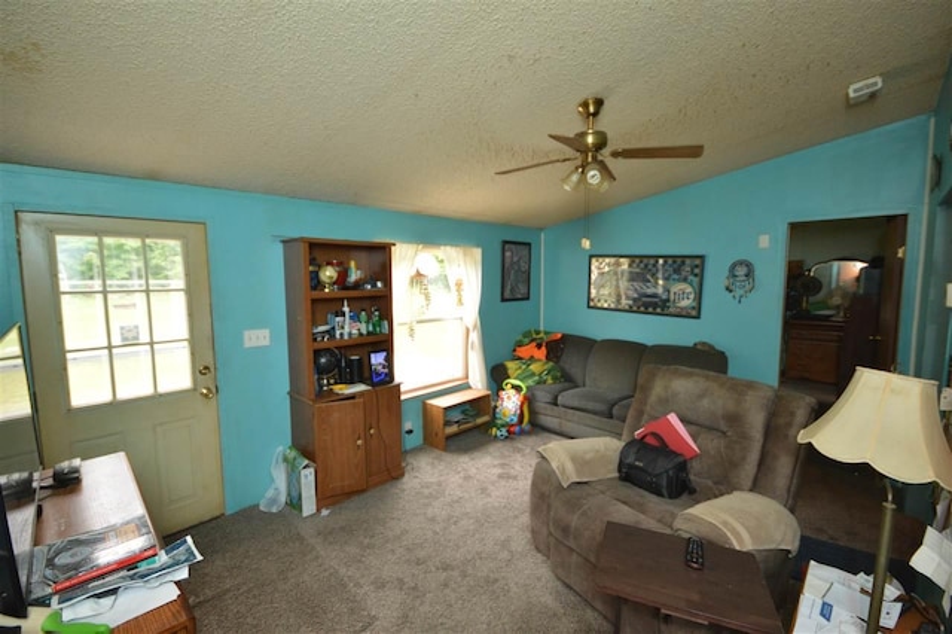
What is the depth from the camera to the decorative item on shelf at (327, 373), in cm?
318.5
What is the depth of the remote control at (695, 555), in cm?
156.0
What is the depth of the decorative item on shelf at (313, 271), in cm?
308.4
